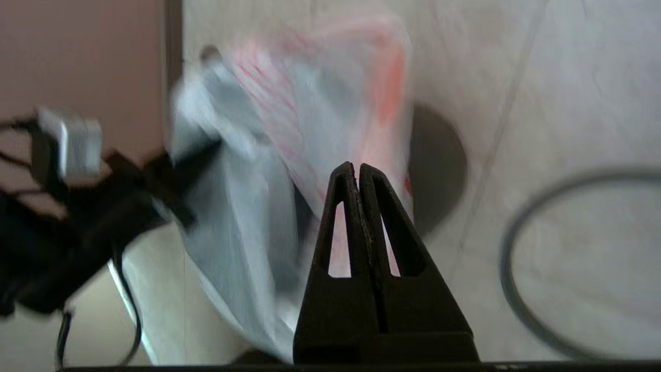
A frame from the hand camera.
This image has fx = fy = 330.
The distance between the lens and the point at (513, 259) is 44.9 centimetres.
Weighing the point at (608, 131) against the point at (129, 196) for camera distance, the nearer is the point at (129, 196).
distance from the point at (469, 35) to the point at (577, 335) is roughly 40.9 centimetres
